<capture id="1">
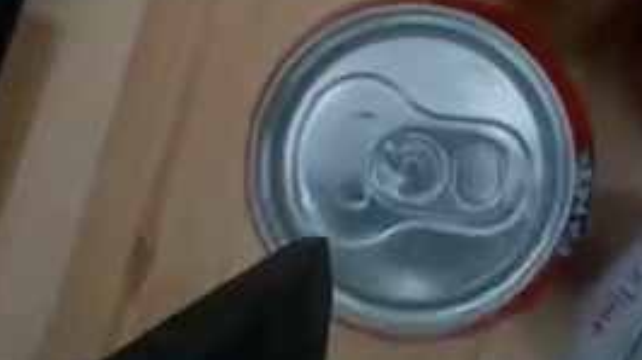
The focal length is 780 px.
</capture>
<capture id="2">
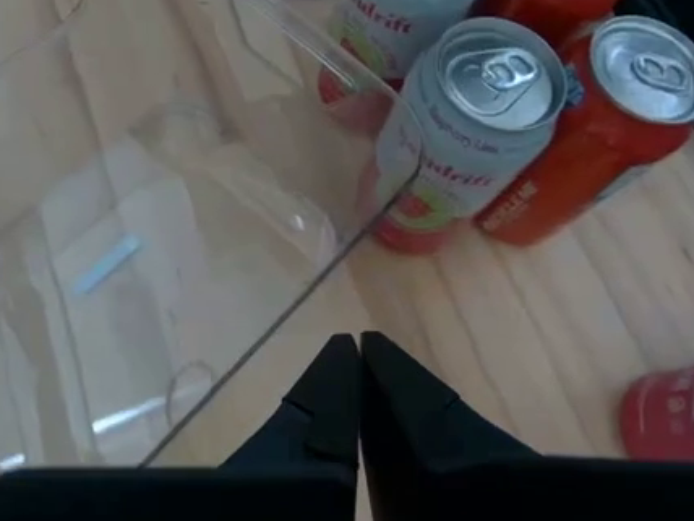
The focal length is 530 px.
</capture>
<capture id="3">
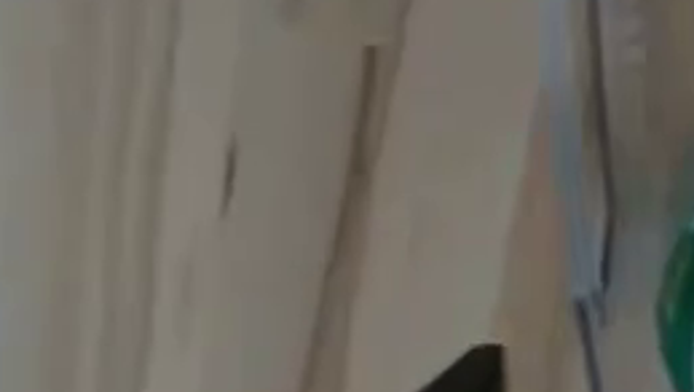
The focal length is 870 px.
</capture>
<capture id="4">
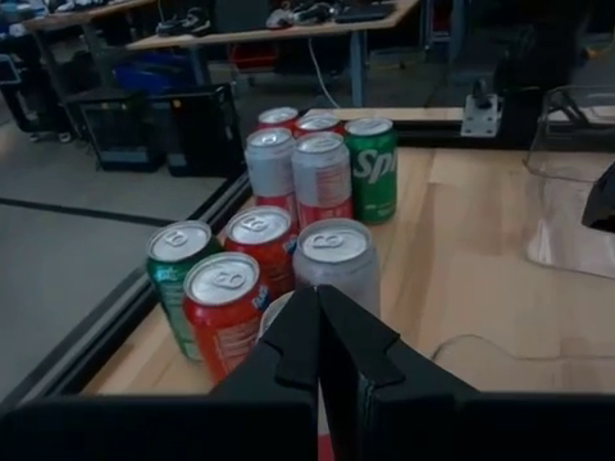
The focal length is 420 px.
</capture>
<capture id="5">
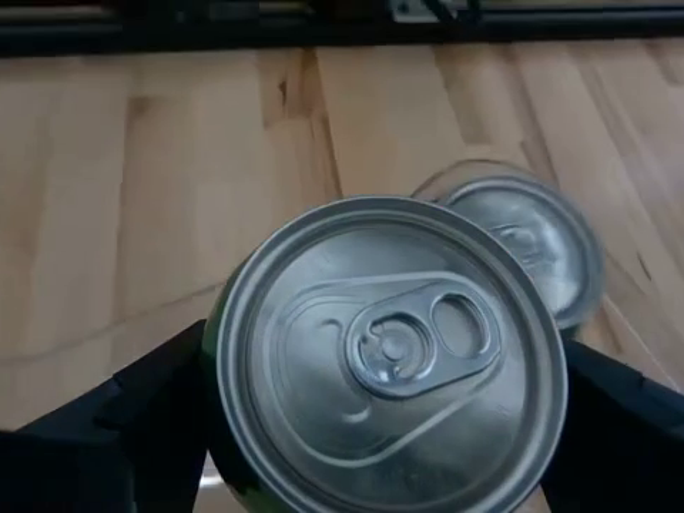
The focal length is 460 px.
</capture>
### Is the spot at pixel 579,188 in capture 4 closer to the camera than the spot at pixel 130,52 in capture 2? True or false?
False.

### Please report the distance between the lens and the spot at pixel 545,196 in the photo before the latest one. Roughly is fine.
Around 55 cm.

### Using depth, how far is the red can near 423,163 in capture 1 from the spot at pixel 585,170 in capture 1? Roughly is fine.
Around 3 cm.

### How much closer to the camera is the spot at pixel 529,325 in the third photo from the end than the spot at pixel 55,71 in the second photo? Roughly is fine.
4 cm.

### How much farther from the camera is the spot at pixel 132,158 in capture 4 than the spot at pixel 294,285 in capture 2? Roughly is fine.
265 cm.

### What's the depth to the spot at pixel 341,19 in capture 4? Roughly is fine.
Around 234 cm.

